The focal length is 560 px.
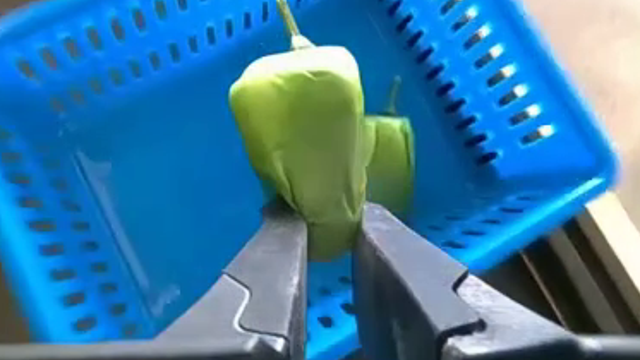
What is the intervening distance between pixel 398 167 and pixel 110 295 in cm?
9.5

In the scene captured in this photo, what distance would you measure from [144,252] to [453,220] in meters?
0.102

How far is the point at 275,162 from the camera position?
98 millimetres

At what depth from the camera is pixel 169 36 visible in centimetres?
17.3

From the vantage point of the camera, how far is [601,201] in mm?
201

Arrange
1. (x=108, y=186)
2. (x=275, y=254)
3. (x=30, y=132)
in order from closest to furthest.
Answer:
1. (x=275, y=254)
2. (x=30, y=132)
3. (x=108, y=186)

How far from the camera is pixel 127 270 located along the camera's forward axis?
0.181 metres

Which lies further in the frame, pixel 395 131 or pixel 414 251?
pixel 395 131

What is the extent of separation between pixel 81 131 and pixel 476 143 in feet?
0.449

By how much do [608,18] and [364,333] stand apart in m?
0.862

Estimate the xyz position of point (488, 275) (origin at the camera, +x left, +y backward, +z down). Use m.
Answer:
(-0.059, -0.203, 0.033)

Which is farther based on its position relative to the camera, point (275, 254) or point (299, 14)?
point (299, 14)

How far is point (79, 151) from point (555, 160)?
0.152 meters

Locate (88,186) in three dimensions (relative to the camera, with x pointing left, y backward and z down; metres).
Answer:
(0.077, -0.182, 0.002)

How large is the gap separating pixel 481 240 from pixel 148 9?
0.376 feet

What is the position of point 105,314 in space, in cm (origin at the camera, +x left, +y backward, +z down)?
(5.9, -15.4, 3.7)

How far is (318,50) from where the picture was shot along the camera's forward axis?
0.320 ft

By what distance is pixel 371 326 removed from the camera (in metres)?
0.090

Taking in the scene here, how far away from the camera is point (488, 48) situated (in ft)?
0.573

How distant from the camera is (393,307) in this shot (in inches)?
3.12

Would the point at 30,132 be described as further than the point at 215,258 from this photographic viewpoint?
No

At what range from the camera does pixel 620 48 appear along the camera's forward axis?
2.635 feet

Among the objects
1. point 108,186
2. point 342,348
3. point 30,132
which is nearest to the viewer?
point 342,348
